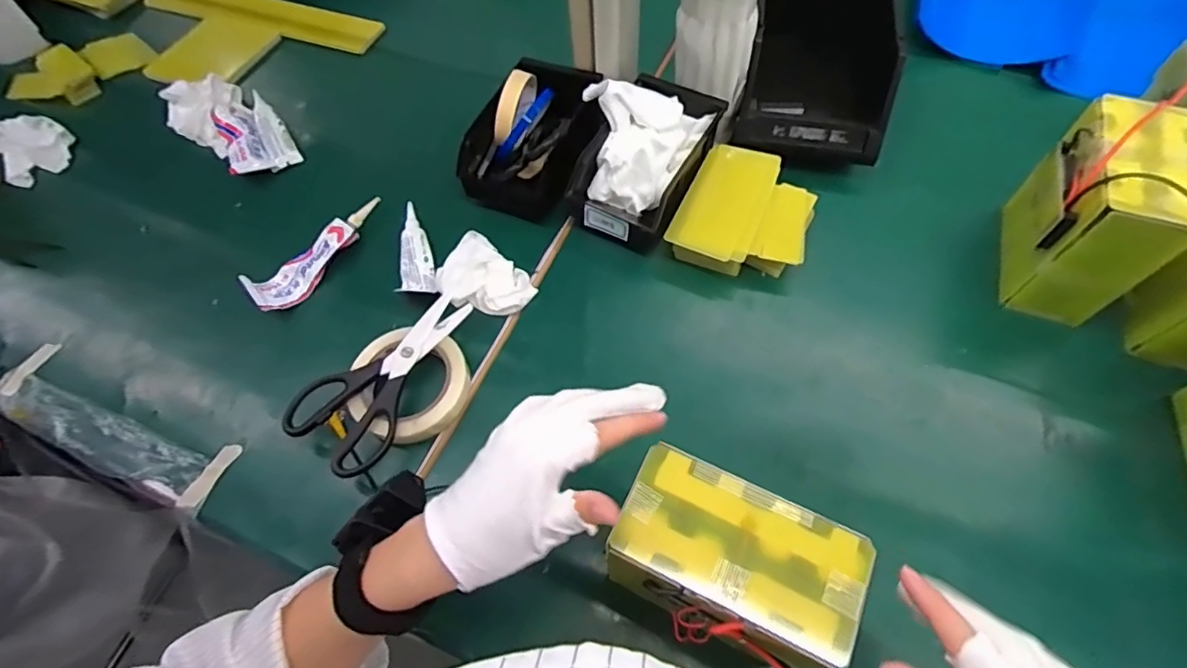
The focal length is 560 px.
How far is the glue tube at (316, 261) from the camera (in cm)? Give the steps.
Opposite edges: (241, 284), (381, 199)
Physical span parallel to the image plane ~ 17.7 cm
Span in pixels = sqrt((381 - 241)**2 + (284 - 199)**2) = 164 px
Distance = focal length * physical span / span in pixels = 560 * 17.7 / 164 = 60.4 cm
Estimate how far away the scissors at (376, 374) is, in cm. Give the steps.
Opposite edges: (469, 304), (331, 470)
Physical span parallel to the image plane ~ 20.0 cm
Span in pixels = sqrt((469 - 331)**2 + (470 - 304)**2) = 216 px
Distance = focal length * physical span / span in pixels = 560 * 20.0 / 216 = 51.9 cm
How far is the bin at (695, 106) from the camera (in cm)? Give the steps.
Opposite edges: (682, 86), (600, 235)
Physical span parallel to the image plane ~ 18.3 cm
Span in pixels = sqrt((682 - 600)**2 + (235 - 86)**2) = 170 px
Distance = focal length * physical span / span in pixels = 560 * 18.3 / 170 = 60.3 cm
